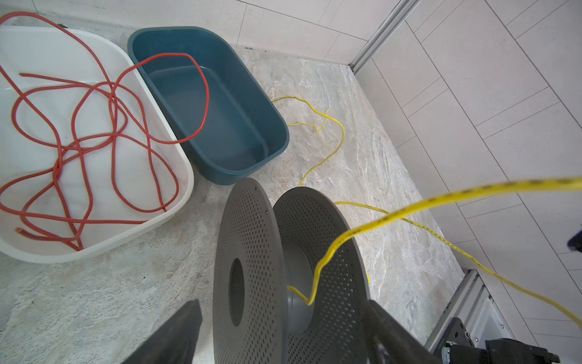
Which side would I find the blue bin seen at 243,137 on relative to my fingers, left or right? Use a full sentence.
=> With respect to the fingers, the blue bin seen at 243,137 is located on the left.
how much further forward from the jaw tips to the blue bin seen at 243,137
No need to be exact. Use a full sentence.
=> The forward offset of the blue bin seen at 243,137 from the gripper's fingertips along the gripper's axis is 0.33 metres.
